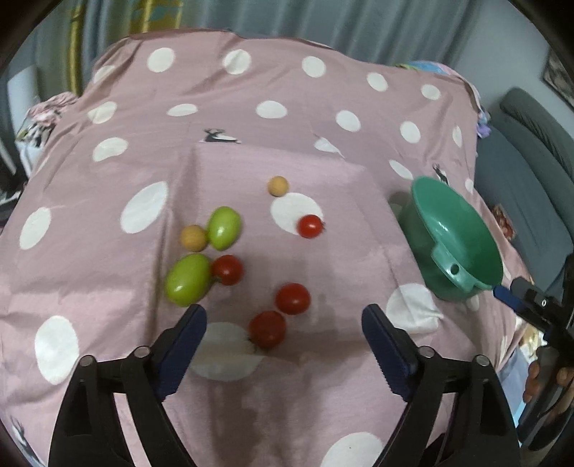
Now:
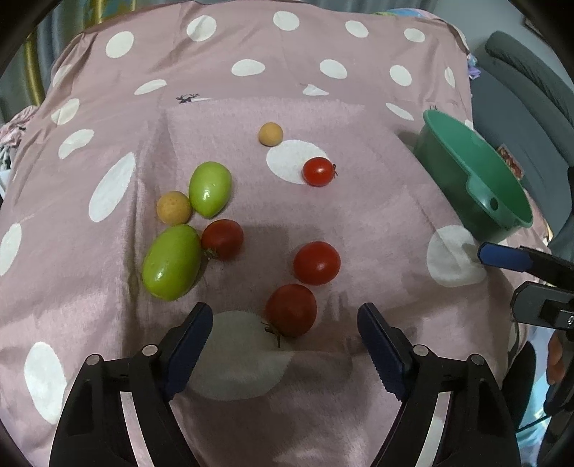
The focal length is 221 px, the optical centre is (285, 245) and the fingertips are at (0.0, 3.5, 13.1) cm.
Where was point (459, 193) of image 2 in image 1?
[427, 256]
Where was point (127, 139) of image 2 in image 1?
[158, 164]
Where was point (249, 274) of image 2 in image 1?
[242, 298]
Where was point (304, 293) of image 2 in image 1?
[279, 319]
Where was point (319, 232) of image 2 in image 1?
[300, 275]
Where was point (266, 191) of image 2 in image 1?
[266, 236]
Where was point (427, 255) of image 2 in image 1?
[387, 305]
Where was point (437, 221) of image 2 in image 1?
[402, 279]
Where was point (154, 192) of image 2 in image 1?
[179, 221]
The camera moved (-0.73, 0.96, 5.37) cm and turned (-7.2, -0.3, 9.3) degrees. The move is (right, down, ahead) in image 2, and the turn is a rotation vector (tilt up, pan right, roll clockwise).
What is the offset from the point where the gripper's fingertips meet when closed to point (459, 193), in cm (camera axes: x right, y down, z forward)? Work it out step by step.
In image 1: (427, 256)
Lens distortion: too large to triangulate
Depth by eye ≈ 16.1 cm
Right of the camera ≈ 16.9 cm
Down from the camera ≈ -5.0 cm
From the fingertips = (right, down, depth) - fingertips = (16.9, -5.0, 16.1) - (0.0, 3.5, 13.1) = (16.9, -8.5, 3.0) cm
Would closing now pinch that exact spot? no
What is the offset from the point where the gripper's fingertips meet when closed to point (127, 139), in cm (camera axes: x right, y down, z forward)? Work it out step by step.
In image 1: (158, 164)
Lens distortion: too large to triangulate
Depth by eye ≈ 18.5 cm
Right of the camera ≈ -18.2 cm
Down from the camera ≈ -12.1 cm
From the fingertips = (right, down, depth) - fingertips = (-18.2, -12.1, 18.5) - (0.0, 3.5, 13.1) = (-18.2, -15.6, 5.4) cm
Would closing now pinch that exact spot? no
